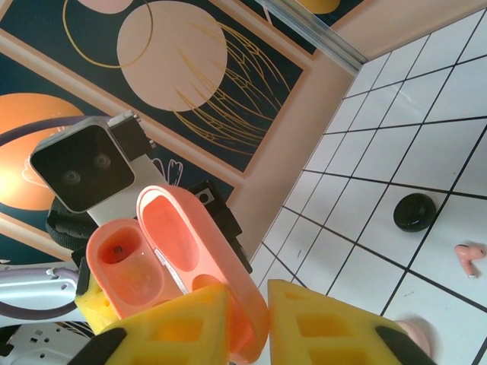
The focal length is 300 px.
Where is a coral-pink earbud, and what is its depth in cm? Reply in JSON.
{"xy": [467, 254], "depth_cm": 27.8}
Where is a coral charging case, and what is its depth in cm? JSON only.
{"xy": [178, 227], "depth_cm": 10.5}
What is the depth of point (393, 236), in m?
0.38
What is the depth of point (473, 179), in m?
0.32
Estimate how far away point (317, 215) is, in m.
0.56
